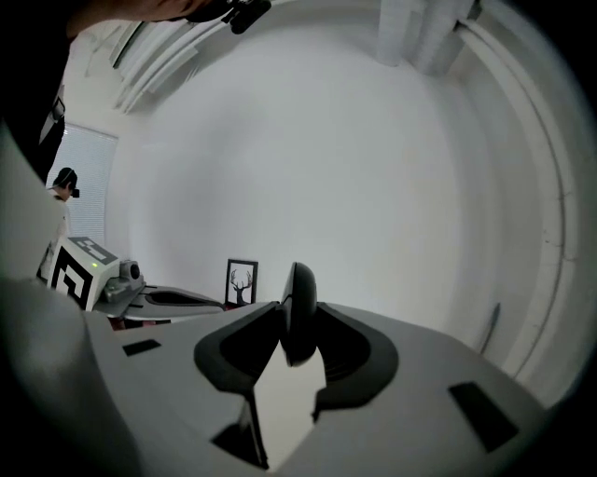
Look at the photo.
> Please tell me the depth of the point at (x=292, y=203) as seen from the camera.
50.3 centimeters
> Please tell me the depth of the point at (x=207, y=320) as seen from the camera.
6.3 centimeters
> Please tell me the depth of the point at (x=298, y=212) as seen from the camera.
49.9 centimeters
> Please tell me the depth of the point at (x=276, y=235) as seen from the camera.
52.5 centimeters
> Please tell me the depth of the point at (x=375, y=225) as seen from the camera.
43.4 centimeters
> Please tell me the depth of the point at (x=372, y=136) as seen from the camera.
41.6 centimeters
